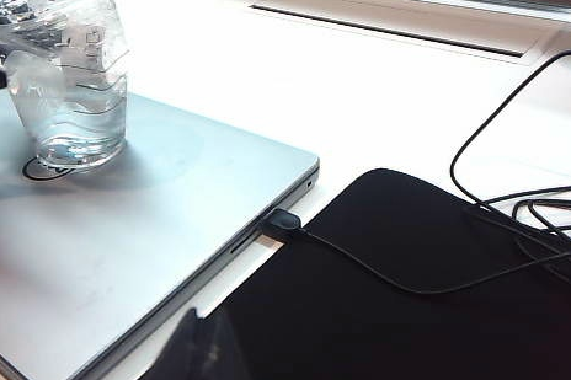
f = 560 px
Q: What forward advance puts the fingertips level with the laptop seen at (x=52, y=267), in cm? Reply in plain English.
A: The gripper's remaining advance to be level with the laptop seen at (x=52, y=267) is 15.6 cm.
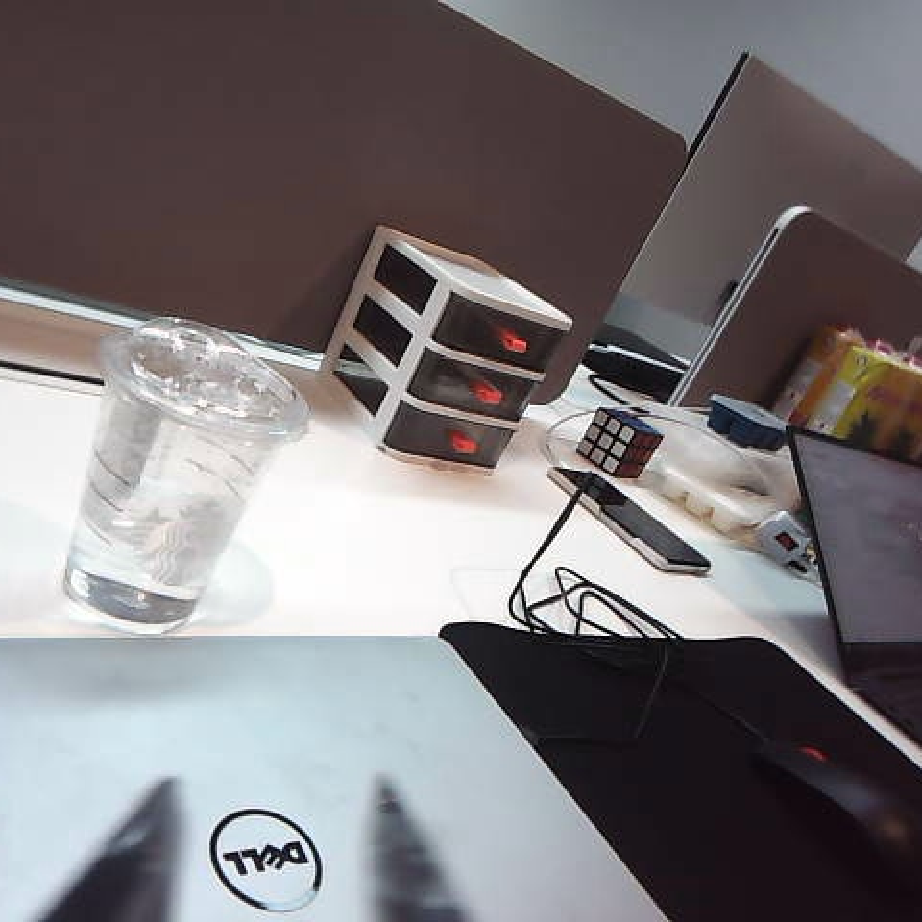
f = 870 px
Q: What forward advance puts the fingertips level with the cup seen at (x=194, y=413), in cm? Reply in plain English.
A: The gripper's remaining advance to be level with the cup seen at (x=194, y=413) is 24.6 cm.
